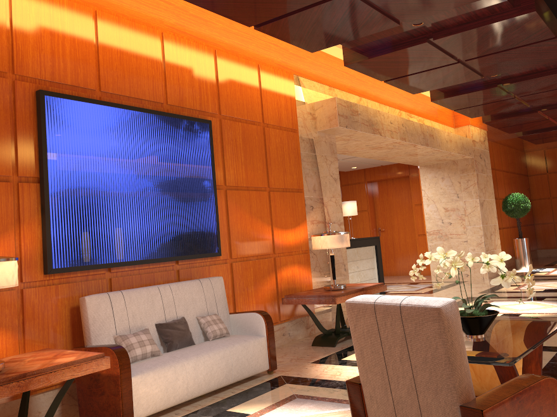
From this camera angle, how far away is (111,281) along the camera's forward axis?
4.82 meters

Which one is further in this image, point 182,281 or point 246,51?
point 246,51

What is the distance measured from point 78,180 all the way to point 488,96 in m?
6.97

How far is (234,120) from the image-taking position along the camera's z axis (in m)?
6.44

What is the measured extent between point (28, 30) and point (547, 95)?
324 inches

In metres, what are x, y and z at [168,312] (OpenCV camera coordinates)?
(-0.95, 0.90, 4.91)

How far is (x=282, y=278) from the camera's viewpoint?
6846 millimetres

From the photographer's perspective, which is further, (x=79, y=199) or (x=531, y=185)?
(x=531, y=185)

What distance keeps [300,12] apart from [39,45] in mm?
2257

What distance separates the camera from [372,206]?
15.9 metres

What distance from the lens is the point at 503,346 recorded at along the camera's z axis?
3451 millimetres

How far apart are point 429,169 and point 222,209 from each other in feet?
27.7

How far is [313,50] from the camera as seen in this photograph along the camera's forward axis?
240 inches

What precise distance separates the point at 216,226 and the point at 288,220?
140cm

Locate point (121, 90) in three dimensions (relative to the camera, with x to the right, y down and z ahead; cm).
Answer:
(-144, -108, 510)

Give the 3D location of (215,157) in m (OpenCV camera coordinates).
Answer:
(-0.68, -0.56, 6.07)

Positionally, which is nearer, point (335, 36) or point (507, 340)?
point (507, 340)

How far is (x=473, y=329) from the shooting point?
3.73m

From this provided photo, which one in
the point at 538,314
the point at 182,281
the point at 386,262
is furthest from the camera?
the point at 386,262

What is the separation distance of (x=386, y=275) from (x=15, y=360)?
13053mm

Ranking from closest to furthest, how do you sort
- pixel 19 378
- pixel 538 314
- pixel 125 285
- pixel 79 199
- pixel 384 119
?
1. pixel 19 378
2. pixel 79 199
3. pixel 125 285
4. pixel 538 314
5. pixel 384 119

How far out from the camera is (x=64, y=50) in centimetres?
465

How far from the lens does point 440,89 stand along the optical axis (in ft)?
28.7
